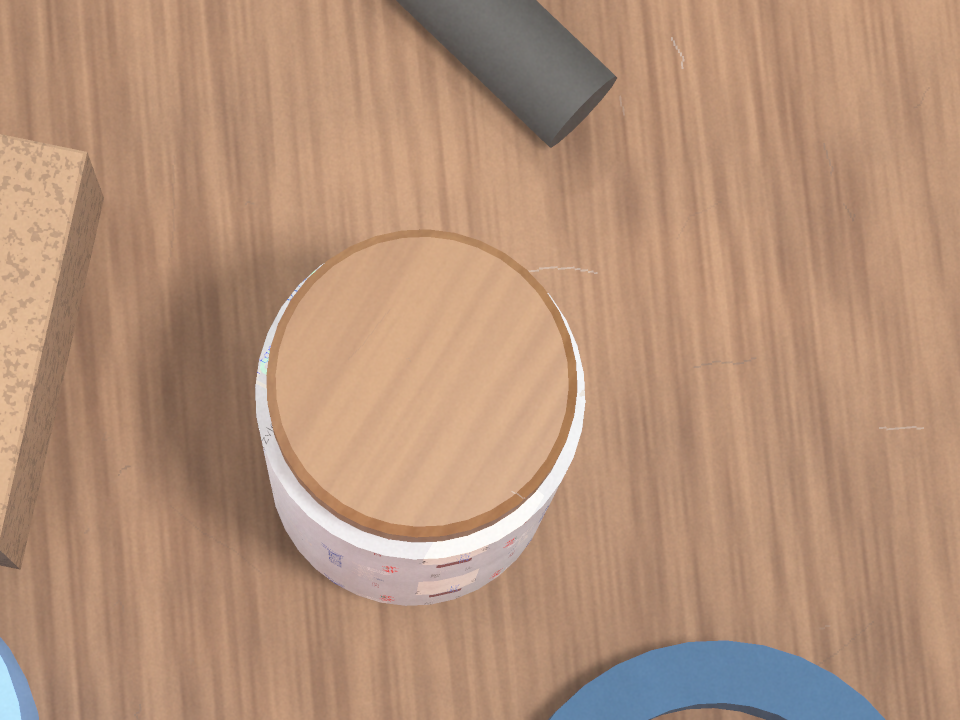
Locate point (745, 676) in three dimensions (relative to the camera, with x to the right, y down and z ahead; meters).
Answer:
(0.064, 0.077, 0.804)

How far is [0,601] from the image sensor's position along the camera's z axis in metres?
0.824

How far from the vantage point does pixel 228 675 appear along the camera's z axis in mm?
823

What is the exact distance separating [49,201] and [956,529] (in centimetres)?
24.1

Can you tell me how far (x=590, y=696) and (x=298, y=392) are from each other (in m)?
0.149

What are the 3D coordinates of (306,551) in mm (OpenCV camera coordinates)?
(-42, 46, 800)

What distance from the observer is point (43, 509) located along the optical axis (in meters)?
0.828

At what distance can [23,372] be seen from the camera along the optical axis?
0.778 m

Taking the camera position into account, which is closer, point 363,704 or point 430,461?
point 430,461

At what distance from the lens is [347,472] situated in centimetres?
68.7

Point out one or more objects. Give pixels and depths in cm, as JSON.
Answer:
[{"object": "jar", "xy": [417, 414], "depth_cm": 69.0}]

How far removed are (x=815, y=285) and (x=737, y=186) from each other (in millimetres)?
32

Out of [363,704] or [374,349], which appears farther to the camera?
[363,704]

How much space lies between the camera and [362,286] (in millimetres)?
694

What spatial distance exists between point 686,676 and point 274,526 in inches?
4.35

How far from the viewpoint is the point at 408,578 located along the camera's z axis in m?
0.749

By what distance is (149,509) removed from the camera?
829 millimetres
